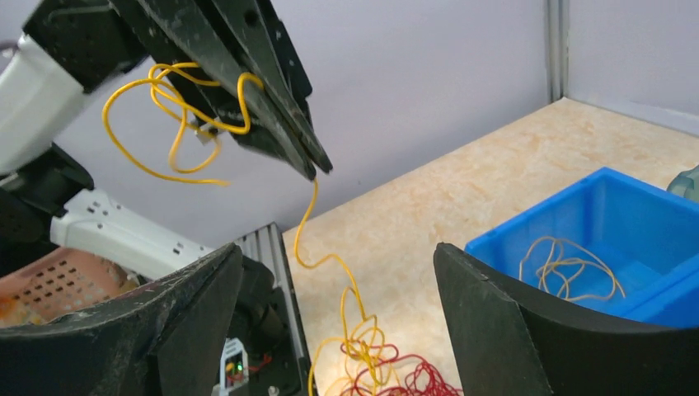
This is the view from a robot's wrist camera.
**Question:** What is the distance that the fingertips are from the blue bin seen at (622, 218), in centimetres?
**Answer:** 43.9 centimetres

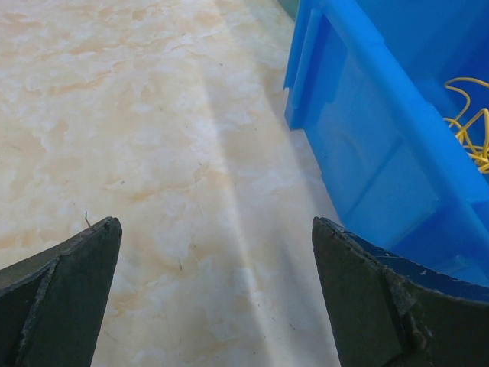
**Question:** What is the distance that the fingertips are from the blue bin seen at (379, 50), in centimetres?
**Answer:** 10.0 centimetres

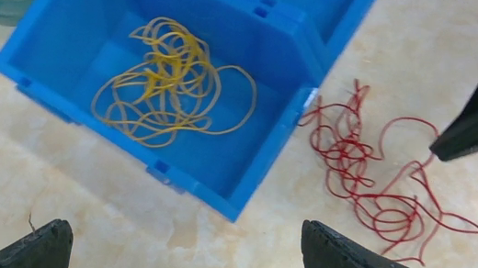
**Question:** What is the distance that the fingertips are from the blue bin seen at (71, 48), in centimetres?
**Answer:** 30.2 centimetres

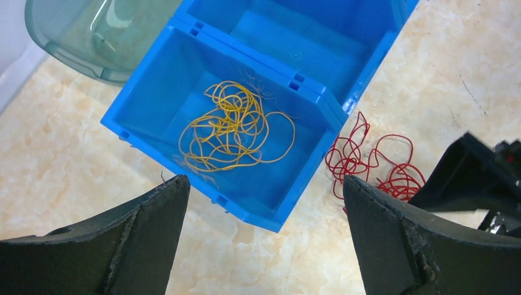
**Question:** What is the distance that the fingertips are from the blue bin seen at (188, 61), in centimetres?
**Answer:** 27.7 centimetres

